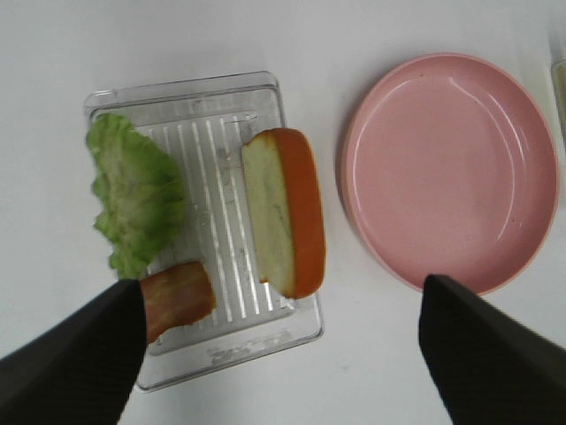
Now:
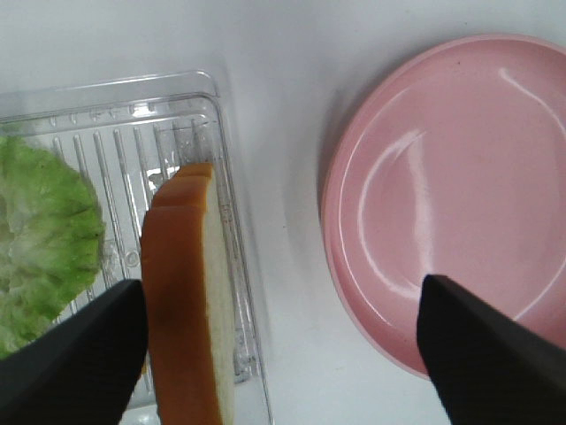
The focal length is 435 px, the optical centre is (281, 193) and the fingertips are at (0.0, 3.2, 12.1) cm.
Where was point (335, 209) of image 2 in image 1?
[351, 178]
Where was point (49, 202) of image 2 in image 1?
[148, 173]
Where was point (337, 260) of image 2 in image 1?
[358, 214]
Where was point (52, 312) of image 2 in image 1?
[146, 260]
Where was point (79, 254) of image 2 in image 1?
[167, 213]
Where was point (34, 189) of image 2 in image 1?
[139, 163]
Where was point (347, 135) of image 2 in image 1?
[354, 127]
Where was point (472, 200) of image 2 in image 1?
[439, 170]
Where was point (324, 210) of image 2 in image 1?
[341, 182]
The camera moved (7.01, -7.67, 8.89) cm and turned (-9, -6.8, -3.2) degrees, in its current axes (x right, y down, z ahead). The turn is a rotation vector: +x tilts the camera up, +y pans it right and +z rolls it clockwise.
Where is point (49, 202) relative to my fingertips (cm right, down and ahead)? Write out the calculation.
In image 1: (148, 173)
Lens distortion: small
With the camera's turn undone = (148, 173) rotated by (9, 6.8, 3.2) degrees = (204, 99)
Parallax in x = 204 - 49 = 155 px
Pixels from centre = 204 - 281 = -77 px
Depth = (focal length * move right - pixels from centre * move ahead) / parallax = (435 * 7.01 - (-77) * 8.89) / 155 = (3049.35 - (-684.53)) / 155 = 3733.88 / 155 = 24.1 cm
Right of the camera ≈ -12.7 cm
Down from the camera ≈ 0.5 cm
From the fingertips = (right, down, depth) - fingertips = (-12.7, 0.5, 24.1) - (0.0, 3.2, 12.1) = (-12.7, -2.7, 12.0) cm
Would closing now pinch that exact spot? no
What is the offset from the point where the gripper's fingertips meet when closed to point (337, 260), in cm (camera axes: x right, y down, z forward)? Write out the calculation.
In image 1: (358, 214)
Lens distortion: small
With the camera's turn undone = (358, 214) rotated by (9, 6.8, 3.2) degrees = (414, 151)
Parallax in y = 151 - 260 = -109 px
Pixels from centre = 151 - 193 = -42 px
Depth = (focal length * move down - pixels from centre * move ahead) / parallax = (435 * (-7.67) - (-42) * 8.89) / (-109) = (-3336.45 - (-373.38)) / (-109) = -2963.07 / (-109) = 27.2 cm
Right of the camera = (x - centre x) * depth / focal length = (337 - 281) * 27.2 / 435 = 3.5 cm
Down from the camera = (y - centre y) * depth / focal length = (260 - 193) * 27.2 / 435 = 4.2 cm
From the fingertips = (right, down, depth) - fingertips = (3.5, 4.2, 27.2) - (0.0, 3.2, 12.1) = (3.5, 1.0, 15.1) cm
Would closing now pinch that exact spot? no
